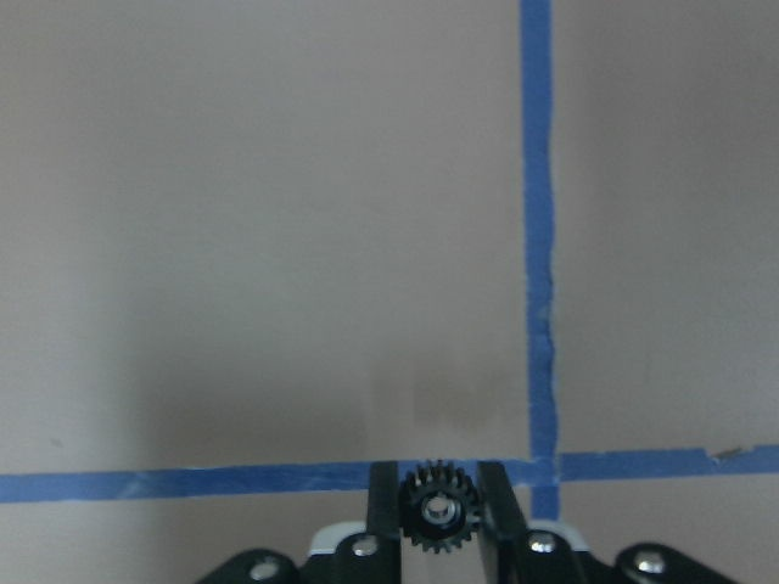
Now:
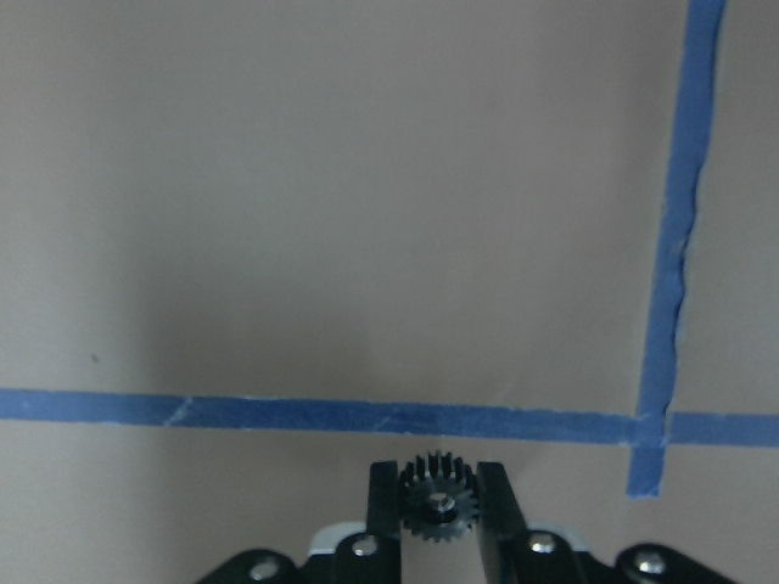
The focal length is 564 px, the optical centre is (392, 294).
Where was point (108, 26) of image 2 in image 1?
[69, 167]
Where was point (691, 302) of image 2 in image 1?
[561, 357]
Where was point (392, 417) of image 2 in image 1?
[320, 477]
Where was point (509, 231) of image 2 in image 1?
[404, 309]
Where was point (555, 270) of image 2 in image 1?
[446, 339]
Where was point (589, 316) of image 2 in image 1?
[478, 376]
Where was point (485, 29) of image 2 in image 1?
[369, 154]
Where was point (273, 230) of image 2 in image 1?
[209, 321]
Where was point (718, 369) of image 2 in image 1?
[592, 413]
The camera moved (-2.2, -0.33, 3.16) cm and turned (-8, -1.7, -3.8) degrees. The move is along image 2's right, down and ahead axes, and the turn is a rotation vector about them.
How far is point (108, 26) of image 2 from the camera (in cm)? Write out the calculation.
In image 1: (69, 167)
Lens distortion: small
Without the rotation = (69, 167) rotated by (8, 1.7, 3.8) degrees = (89, 62)
Shift in y = 62 - 26 = 36 px
Pixels from centre = 62 - 294 = -232 px
Depth = (focal length × move down - pixels from centre × move ahead) / shift = (564 × (-0.33) - (-232) × 3.16) / 36 = (-186.12 - (-733.12)) / 36 = 547 / 36 = 15.2 cm
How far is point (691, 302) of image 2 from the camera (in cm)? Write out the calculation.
In image 1: (561, 357)
Lens distortion: small
Without the rotation = (561, 357) rotated by (8, 1.7, 3.8) degrees = (576, 290)
Shift in x = 576 - 691 = -115 px
Pixels from centre = 576 - 392 = 184 px
Depth = (focal length × move right - pixels from centre × move ahead) / shift = (564 × (-2.2) - 184 × 3.16) / (-115) = (-1240.8 - 581.44) / (-115) = -1822.24 / (-115) = 15.8 cm
